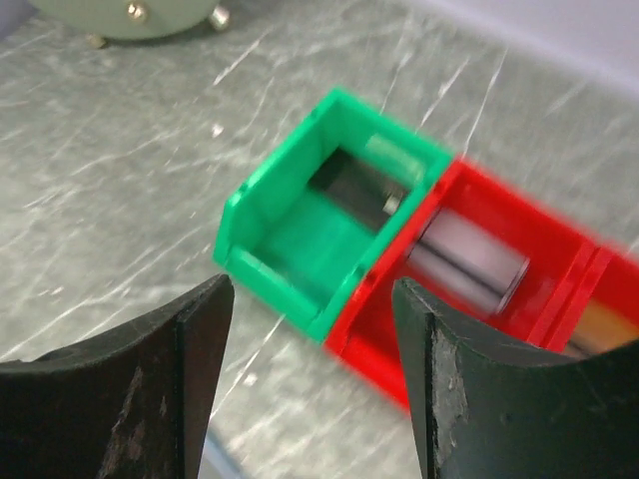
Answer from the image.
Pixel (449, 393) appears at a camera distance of 8.6 cm.
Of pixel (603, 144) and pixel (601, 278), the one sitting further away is pixel (603, 144).
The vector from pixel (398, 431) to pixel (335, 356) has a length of 8.1 cm.
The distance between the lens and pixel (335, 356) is 30.2 cm.
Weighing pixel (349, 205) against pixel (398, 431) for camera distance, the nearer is pixel (398, 431).
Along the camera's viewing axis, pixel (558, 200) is 37.8 cm out.
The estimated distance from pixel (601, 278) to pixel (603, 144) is 17.6 cm.
